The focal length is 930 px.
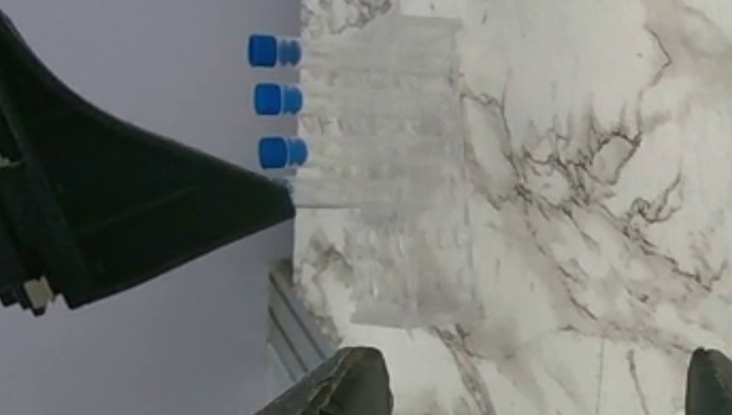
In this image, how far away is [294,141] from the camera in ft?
1.28

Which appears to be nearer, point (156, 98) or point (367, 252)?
point (367, 252)

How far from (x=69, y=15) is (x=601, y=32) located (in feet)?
1.45

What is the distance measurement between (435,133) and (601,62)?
13.6 centimetres

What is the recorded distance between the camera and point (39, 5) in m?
0.64

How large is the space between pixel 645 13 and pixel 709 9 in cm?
3.0

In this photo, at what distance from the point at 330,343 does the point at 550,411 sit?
286mm

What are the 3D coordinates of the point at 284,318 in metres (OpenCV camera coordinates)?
(-0.059, 0.085, 0.734)

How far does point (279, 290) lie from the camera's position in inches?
29.12

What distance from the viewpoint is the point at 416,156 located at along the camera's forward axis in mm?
448

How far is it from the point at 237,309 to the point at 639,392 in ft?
1.67

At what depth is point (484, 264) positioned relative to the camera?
0.40 meters

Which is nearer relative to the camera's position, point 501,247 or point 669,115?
point 669,115

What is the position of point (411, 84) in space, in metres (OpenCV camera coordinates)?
(0.023, -0.058, 0.446)

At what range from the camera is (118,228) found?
34.6 cm

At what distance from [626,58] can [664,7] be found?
0.02 metres

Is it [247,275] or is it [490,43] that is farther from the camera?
[247,275]

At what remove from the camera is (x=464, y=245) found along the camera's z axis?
41.2 cm

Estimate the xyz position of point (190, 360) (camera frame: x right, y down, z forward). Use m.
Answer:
(-0.133, 0.121, 0.763)

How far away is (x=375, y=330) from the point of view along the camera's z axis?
0.54 meters

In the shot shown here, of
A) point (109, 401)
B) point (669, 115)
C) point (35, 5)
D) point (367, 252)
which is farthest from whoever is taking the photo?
point (109, 401)

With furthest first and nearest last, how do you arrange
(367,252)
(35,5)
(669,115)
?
1. (35,5)
2. (367,252)
3. (669,115)

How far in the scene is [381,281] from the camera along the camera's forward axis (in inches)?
20.40
